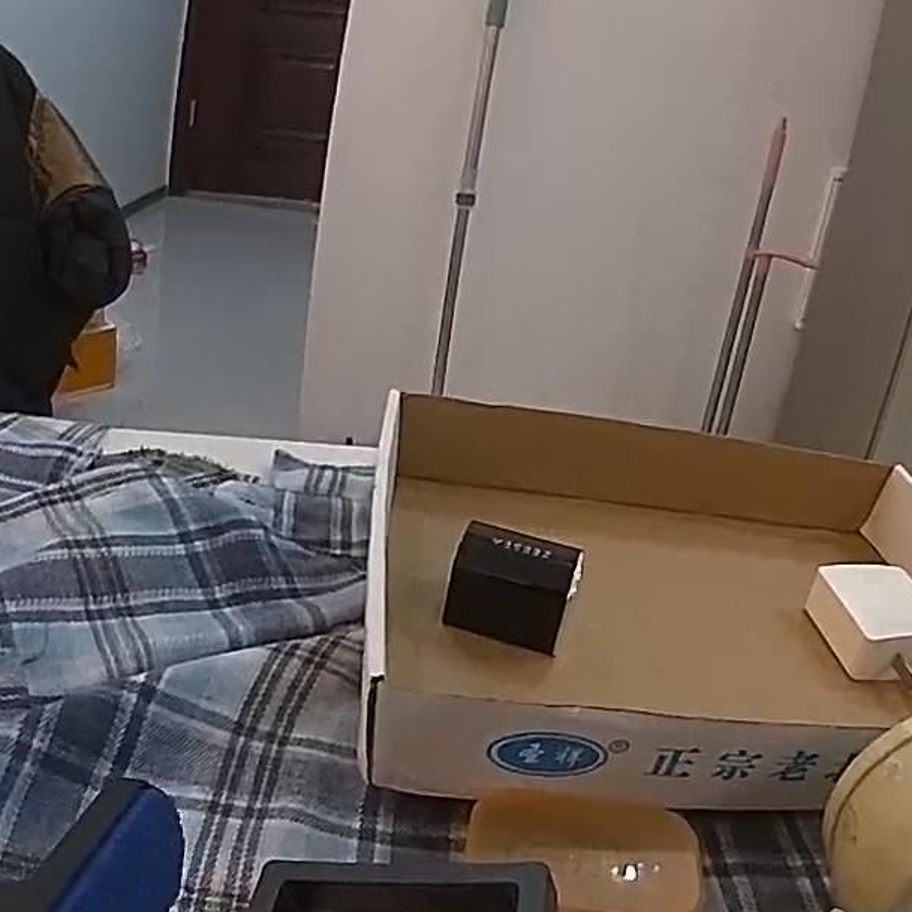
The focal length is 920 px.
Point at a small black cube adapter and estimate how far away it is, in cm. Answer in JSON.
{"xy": [512, 583], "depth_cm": 30.0}
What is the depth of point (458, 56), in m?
1.461
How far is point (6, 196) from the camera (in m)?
1.098
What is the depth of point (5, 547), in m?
0.269
